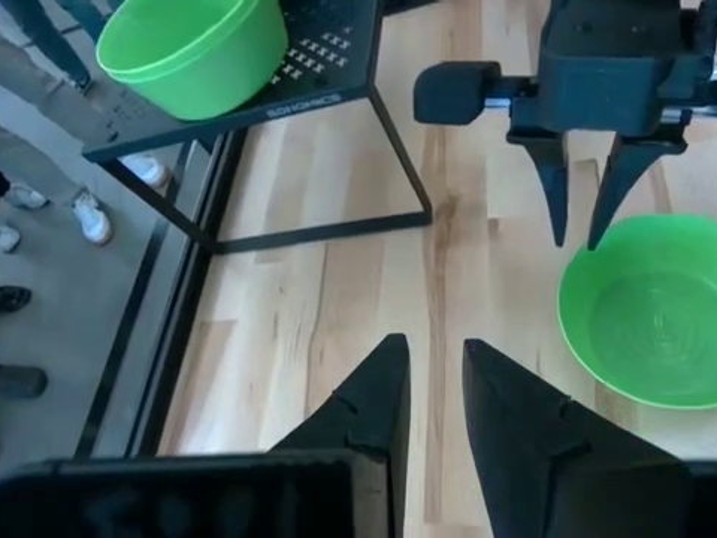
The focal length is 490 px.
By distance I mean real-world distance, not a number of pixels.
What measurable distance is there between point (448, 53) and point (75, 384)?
5.712ft

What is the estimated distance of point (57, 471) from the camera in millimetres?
37

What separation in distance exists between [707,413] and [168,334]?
41.4 centimetres

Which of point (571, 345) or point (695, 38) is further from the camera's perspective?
point (571, 345)

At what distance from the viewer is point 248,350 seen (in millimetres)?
417

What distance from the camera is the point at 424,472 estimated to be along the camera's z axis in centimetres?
31.2

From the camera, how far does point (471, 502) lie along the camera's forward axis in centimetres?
29.2

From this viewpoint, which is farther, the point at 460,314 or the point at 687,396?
the point at 460,314

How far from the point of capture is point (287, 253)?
1.484 ft

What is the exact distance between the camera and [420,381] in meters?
0.342

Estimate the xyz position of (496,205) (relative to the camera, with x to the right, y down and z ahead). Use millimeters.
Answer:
(112, -51, 385)

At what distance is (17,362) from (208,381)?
1.900 m

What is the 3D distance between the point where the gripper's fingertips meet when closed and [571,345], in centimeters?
20.5

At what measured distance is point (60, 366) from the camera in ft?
5.898

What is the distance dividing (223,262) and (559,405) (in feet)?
1.446

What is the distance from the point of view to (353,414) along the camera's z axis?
6.9 cm

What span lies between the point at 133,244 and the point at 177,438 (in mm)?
1744

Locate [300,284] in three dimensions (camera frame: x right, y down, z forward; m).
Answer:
(-0.049, 0.014, 0.428)

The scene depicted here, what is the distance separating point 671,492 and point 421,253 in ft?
1.174

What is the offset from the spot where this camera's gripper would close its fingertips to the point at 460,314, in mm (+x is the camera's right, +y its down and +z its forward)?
(57, 14, 245)

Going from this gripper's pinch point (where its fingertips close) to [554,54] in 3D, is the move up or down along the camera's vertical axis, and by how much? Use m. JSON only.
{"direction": "up", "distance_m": 0.103}

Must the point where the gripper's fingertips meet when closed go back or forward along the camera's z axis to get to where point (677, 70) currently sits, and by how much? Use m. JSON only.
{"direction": "forward", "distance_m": 0.057}

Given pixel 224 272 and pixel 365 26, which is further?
pixel 224 272

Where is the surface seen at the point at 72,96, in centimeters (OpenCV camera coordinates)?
(-105.6, -63.9, 187.1)

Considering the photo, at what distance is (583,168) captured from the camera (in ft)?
1.210

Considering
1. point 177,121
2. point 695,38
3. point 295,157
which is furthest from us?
point 295,157

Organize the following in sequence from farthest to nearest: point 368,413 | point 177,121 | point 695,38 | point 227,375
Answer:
point 227,375 > point 177,121 > point 695,38 > point 368,413
